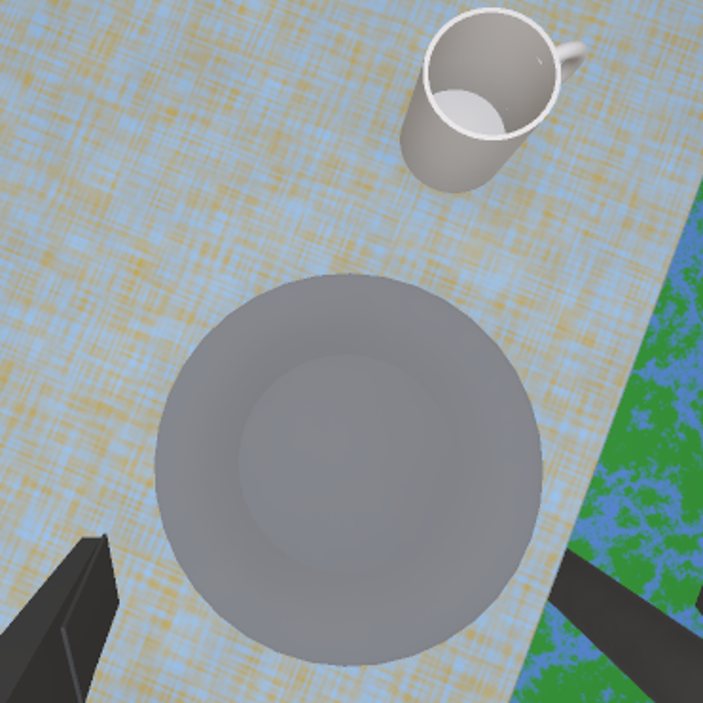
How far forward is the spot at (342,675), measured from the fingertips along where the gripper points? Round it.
around 19 centimetres

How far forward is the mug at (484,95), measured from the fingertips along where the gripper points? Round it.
around 38 centimetres

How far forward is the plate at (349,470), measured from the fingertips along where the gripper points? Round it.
around 26 centimetres

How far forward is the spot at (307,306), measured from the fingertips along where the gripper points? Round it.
around 30 centimetres

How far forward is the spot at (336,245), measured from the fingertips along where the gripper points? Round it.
around 34 centimetres

